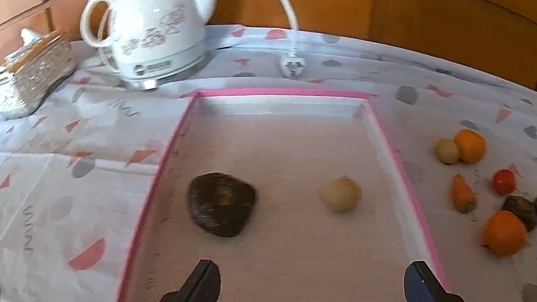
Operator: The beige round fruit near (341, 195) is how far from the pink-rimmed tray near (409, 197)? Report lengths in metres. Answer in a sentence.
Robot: The distance from the pink-rimmed tray near (409, 197) to the beige round fruit near (341, 195) is 0.049 meters.
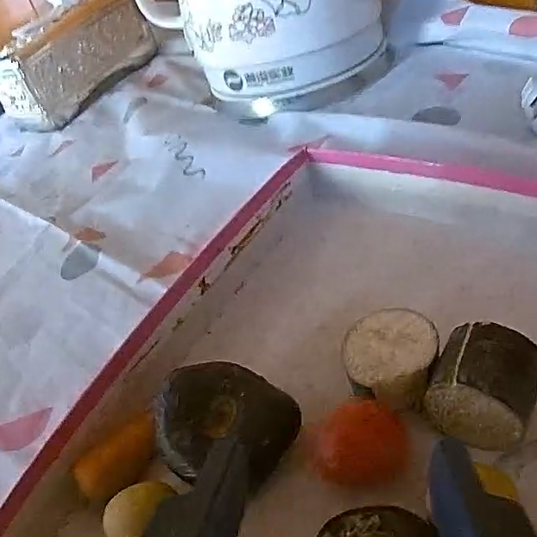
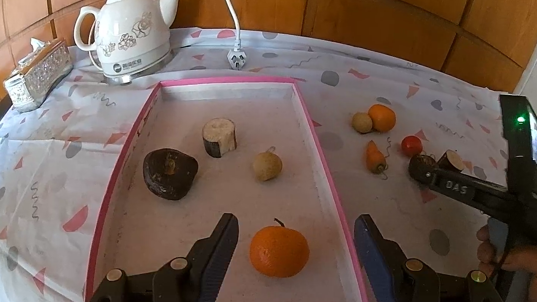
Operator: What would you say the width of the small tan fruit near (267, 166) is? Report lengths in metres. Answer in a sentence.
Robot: The span of the small tan fruit near (267, 166) from edge to edge is 0.026 meters.
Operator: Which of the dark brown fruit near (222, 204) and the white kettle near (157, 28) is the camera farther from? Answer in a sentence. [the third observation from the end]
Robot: Of the dark brown fruit near (222, 204) and the white kettle near (157, 28), the more remote from the camera is the white kettle.
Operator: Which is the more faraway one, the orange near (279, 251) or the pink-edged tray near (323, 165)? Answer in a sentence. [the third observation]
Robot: As for the orange near (279, 251) and the pink-edged tray near (323, 165), the farther away is the pink-edged tray.
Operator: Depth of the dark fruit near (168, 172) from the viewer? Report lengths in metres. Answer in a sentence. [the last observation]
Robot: The camera is separated from the dark fruit near (168, 172) by 0.170 meters.
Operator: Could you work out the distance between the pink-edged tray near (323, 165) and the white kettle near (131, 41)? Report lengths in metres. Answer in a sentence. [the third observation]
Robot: A string stretched from the pink-edged tray near (323, 165) to the white kettle near (131, 41) would measure 0.351 meters.
